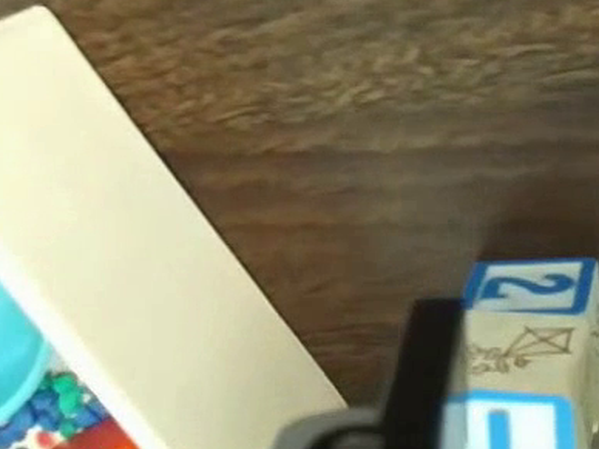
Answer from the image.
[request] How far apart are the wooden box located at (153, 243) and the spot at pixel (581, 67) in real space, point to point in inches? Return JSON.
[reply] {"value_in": 4.1}
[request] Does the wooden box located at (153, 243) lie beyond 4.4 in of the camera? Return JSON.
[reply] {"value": true}
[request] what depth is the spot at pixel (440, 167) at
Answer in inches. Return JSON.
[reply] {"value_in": 10.4}
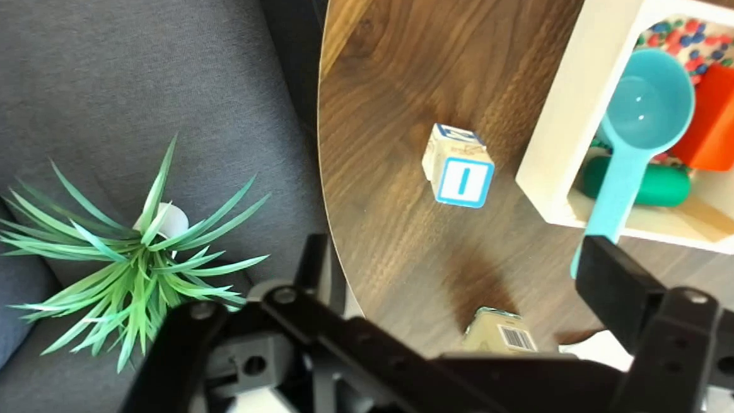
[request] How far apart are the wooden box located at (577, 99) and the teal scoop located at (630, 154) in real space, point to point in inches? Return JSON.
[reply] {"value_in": 1.8}
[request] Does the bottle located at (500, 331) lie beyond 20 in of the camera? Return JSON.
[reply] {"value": false}
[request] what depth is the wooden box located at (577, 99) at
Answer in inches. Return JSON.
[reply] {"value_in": 10.6}
